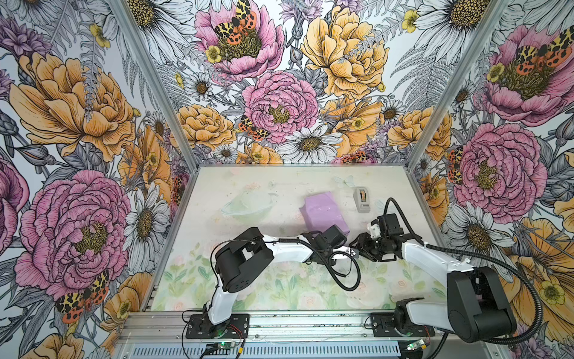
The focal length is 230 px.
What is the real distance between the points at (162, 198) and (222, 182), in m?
0.286
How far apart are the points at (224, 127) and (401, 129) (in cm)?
87.1
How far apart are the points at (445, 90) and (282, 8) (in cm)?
73.8
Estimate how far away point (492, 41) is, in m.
0.777
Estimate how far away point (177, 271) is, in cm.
87.4
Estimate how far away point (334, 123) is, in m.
1.099
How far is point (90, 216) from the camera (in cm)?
63.3
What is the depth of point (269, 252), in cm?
50.3
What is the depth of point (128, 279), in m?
0.780
